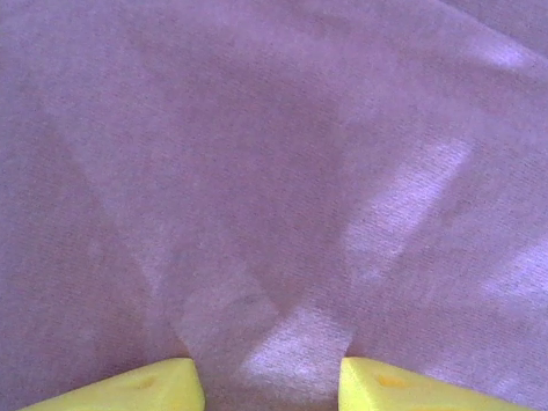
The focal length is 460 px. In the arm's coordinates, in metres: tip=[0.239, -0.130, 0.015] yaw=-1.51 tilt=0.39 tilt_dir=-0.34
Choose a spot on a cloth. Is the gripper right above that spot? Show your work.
Cloth: at (265, 153)
Going straight down, the gripper lands at: (263, 378)
Offset right in the picture: about 0.000 m
Offset up in the picture: about 0.046 m
Picture right, in the arm's axes = (cos(yaw), sin(yaw)) = (cos(-1.51), sin(-1.51)) = (0.061, -0.998)
Picture up, in the arm's axes = (-sin(yaw), cos(yaw)) = (0.998, 0.061)
Move = offset right * picture right + offset up * picture up = 0.000 * (0.061, -0.998) + 0.046 * (0.998, 0.061) = (0.046, 0.003) m
Goal = tip + move = (0.239, -0.130) + (0.046, 0.003) = (0.285, -0.127) m
Length of the move = sqrt(0.046^2 + 0.003^2) = 0.046 m
Lined up (within 0.02 m)? 0.046 >= 0.02, so no
